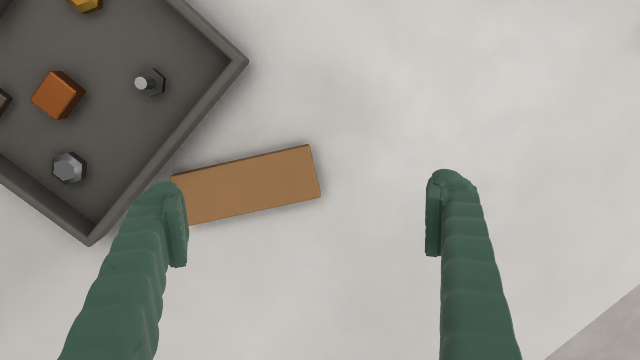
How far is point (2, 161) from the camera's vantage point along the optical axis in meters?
0.338

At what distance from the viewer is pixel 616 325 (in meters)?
1.336

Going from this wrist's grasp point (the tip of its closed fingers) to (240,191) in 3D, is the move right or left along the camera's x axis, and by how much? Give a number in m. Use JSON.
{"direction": "left", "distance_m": 0.064}

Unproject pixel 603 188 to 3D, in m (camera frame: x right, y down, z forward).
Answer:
(0.269, 0.008, 0.364)

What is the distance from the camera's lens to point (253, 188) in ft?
1.142

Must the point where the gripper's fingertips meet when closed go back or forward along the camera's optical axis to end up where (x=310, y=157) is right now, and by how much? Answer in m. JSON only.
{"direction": "forward", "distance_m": 0.108}

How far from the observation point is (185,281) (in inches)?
15.19

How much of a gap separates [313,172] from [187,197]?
0.385 feet

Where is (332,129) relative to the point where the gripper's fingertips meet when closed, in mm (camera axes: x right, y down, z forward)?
(20, -62, 114)

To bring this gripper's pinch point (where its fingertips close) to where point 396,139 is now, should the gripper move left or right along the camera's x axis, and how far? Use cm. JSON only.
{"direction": "right", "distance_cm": 7.8}

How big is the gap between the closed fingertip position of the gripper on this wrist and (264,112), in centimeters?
13.9

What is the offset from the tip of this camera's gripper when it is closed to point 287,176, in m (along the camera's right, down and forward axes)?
(-0.021, -0.019, 0.112)

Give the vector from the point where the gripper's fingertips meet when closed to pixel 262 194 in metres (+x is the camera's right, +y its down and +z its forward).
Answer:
(-0.044, -0.003, 0.117)

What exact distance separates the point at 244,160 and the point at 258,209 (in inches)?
1.86

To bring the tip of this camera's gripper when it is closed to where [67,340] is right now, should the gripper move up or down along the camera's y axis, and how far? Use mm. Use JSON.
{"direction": "down", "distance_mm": 26}

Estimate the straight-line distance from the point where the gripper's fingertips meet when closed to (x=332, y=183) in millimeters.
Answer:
129

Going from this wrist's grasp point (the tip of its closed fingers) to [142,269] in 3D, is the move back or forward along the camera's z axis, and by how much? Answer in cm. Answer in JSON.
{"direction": "back", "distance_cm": 9.5}

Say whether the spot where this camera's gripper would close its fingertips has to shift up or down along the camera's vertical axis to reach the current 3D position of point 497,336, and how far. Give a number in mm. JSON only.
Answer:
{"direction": "down", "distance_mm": 22}

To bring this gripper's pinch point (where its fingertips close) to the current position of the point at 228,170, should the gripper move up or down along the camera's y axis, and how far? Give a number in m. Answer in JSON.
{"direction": "up", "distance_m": 0.025}

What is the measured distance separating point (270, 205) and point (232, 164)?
0.166ft
